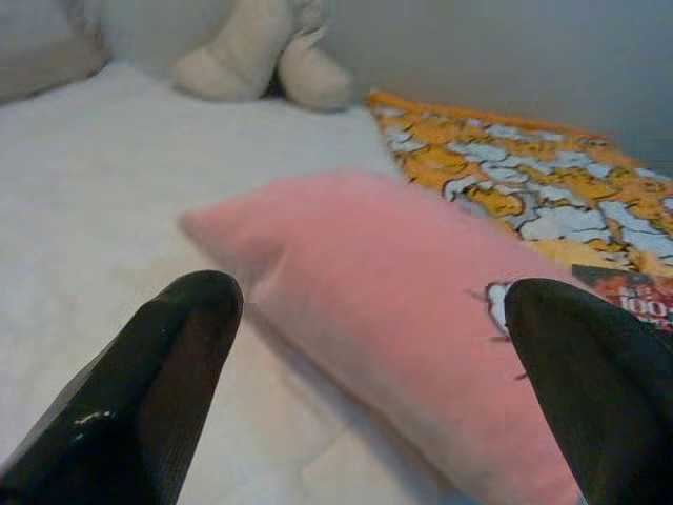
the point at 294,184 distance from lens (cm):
42
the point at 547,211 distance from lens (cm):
77
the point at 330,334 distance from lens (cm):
32
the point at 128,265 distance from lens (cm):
48
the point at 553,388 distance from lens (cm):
8
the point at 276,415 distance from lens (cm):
35
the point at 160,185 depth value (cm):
66
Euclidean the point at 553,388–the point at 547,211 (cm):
77
